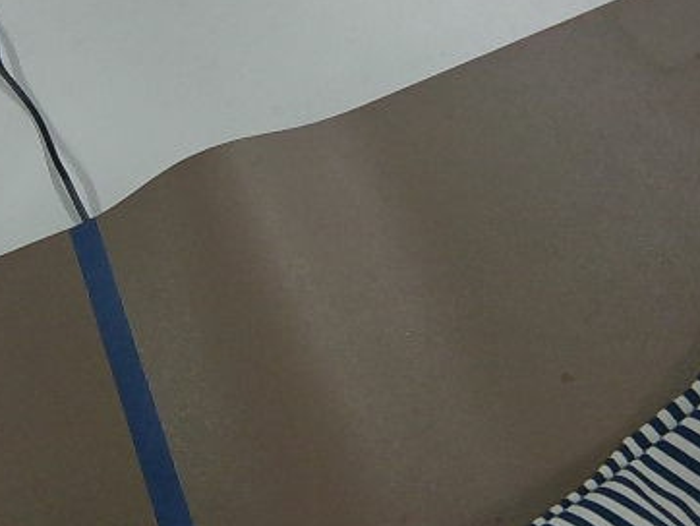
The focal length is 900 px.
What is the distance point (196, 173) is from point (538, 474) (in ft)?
0.481

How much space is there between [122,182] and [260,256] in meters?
0.172

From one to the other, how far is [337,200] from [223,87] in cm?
18.4

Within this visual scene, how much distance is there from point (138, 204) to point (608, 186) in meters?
0.155

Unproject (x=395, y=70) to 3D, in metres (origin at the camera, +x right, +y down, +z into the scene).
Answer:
(0.023, -0.096, 0.453)

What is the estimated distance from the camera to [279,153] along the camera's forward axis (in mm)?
309

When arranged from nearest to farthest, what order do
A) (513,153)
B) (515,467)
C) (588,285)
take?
1. (515,467)
2. (588,285)
3. (513,153)

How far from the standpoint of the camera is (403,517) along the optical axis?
0.831 ft

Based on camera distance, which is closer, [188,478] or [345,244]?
[188,478]

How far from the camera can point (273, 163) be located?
12.10 inches

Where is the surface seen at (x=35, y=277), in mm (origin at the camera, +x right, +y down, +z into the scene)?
(-107, 5, 299)

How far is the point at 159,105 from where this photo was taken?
1.505ft

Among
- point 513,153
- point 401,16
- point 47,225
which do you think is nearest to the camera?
point 513,153

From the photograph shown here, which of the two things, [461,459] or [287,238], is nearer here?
[461,459]

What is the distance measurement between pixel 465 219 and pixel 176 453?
117mm

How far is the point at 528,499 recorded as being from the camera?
25.3 cm

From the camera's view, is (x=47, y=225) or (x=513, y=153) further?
(x=47, y=225)

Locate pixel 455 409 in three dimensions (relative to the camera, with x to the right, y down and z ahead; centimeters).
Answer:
(3.0, 4.3, 26.6)

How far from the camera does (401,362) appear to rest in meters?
0.273

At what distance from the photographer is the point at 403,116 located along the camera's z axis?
12.30 inches

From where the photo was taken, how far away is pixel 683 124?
30.0 cm

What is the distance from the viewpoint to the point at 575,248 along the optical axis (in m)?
0.285

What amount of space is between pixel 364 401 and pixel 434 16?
26.2 cm
